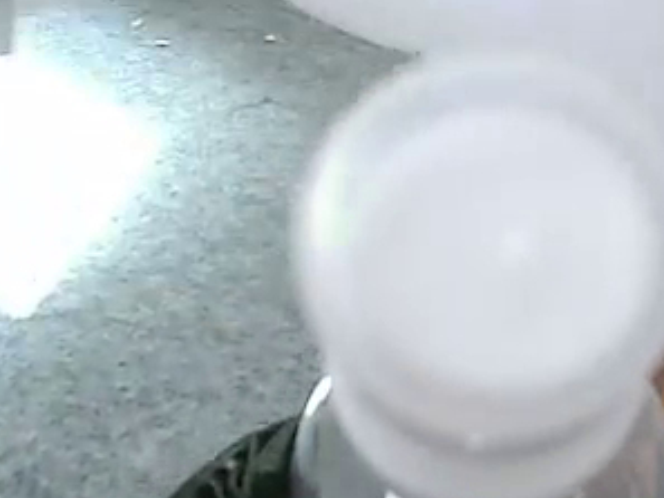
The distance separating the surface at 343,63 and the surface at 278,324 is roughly 27.7 cm.
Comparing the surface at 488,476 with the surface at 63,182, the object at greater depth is the surface at 63,182.
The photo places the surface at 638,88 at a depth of 52.8 cm.
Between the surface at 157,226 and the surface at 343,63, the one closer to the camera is the surface at 157,226.
